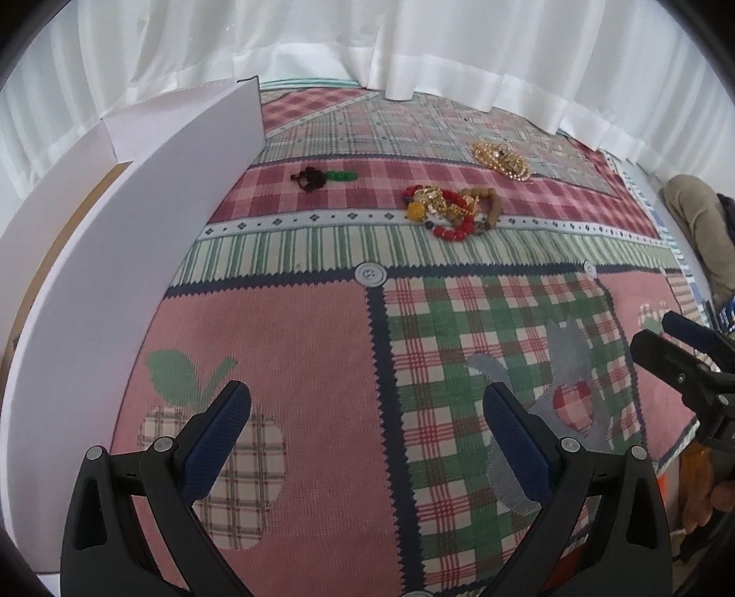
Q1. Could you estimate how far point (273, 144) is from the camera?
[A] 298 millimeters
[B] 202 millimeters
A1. A

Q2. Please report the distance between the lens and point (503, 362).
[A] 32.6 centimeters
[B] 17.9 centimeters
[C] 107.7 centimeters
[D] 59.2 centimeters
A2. B

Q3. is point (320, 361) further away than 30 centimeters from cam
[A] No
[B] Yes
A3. A

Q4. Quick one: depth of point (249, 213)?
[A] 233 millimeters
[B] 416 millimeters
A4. A

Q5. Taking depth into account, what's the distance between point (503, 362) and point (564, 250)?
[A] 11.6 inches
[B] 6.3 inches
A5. B

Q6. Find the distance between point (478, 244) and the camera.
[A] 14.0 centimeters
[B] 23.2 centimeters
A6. B

